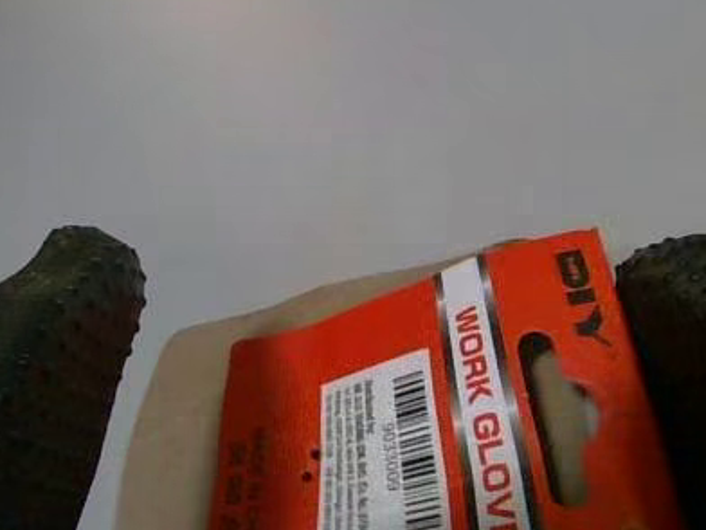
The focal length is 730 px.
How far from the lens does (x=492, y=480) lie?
0.291 feet

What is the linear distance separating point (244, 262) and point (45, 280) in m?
0.07

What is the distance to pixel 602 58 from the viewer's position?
0.448ft

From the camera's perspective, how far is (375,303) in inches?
4.40

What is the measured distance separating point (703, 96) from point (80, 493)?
0.363 feet

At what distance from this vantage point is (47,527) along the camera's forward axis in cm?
7.3

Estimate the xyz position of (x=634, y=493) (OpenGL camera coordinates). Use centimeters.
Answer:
(3.0, -2.4, -8.1)

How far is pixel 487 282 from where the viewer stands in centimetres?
10.3

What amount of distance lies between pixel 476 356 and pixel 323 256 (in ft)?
0.18

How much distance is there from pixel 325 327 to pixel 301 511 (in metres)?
0.03

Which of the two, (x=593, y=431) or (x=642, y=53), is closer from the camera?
(x=593, y=431)

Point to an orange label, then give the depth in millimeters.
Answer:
(420, 476), 95 millimeters

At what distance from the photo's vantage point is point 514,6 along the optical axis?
0.518ft

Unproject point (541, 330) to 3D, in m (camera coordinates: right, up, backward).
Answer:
(0.024, -0.008, -0.095)

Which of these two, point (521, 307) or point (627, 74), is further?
point (627, 74)

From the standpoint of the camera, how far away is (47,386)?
0.235 feet

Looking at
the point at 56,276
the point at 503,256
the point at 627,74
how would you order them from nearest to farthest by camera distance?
1. the point at 56,276
2. the point at 503,256
3. the point at 627,74

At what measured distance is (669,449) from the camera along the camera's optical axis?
87 millimetres
